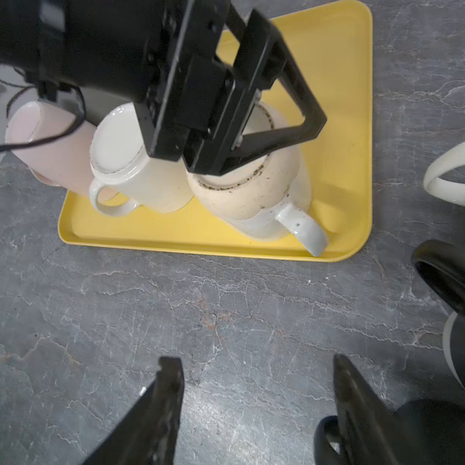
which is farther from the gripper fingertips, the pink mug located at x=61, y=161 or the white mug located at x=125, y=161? The pink mug
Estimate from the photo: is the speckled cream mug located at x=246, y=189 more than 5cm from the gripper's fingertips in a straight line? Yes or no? Yes
